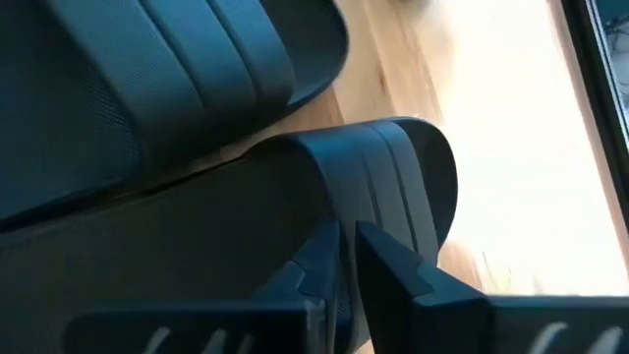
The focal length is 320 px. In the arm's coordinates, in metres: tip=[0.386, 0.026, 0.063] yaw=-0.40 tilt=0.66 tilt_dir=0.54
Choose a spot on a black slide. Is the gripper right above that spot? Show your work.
Black slide: pixel (373, 187)
Going straight down, the gripper lands at: (285, 231)
Gap right in the image ~ 0.013 m
Gap up in the image ~ 0.016 m
Image right, in the arm's axes = (cos(yaw), sin(yaw)) = (cos(-0.40), sin(-0.40)) = (0.921, -0.389)
Image up, in the arm's axes = (-sin(yaw), cos(yaw)) = (0.389, 0.921)
Move = gap right * image right + gap up * image up = 0.013 * (0.921, -0.389) + 0.016 * (0.389, 0.921) = (0.018, 0.010) m
Target = tip + move = (0.386, 0.026) + (0.018, 0.010) = (0.404, 0.036) m
Length of the move = sqrt(0.018**2 + 0.010**2) = 0.021 m
Lined up (within 0.02 m)? 0.021 >= 0.02, so no
